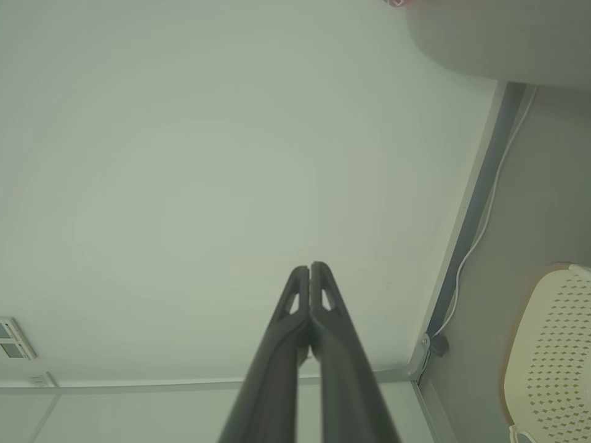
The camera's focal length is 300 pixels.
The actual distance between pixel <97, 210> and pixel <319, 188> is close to 21 in.
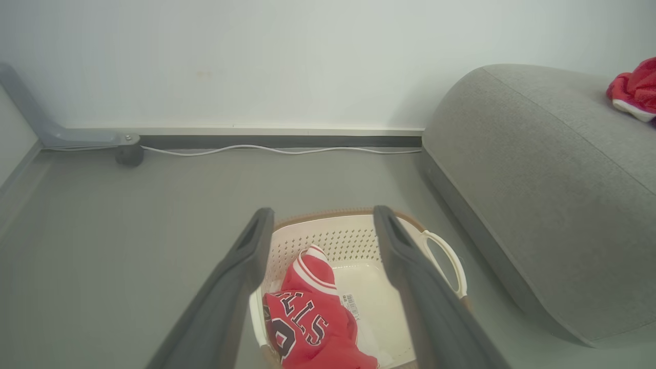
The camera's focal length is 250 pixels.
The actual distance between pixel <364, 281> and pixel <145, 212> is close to 20 in.
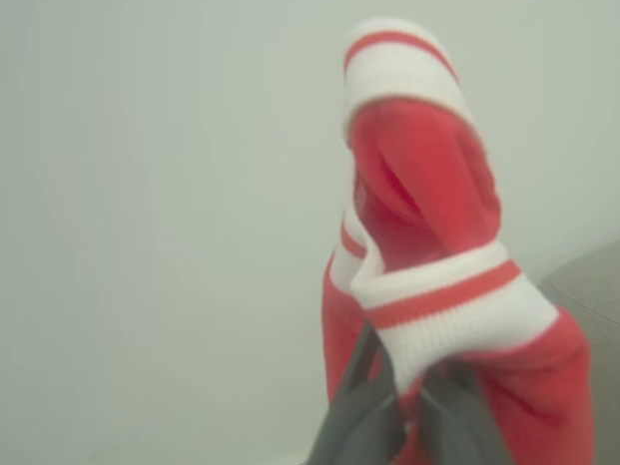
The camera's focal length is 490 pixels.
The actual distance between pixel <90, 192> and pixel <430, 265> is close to 22 in.
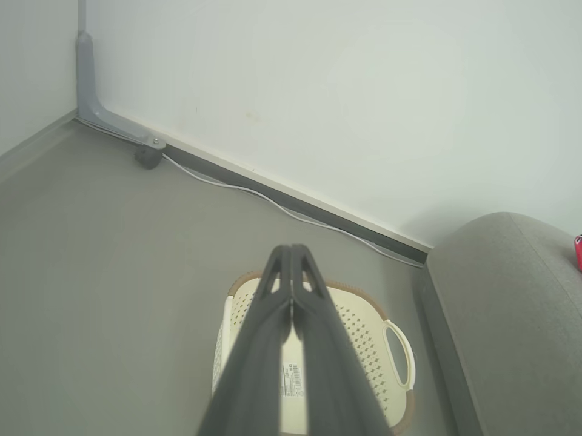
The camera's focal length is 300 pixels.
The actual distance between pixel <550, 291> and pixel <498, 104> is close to 16 in.
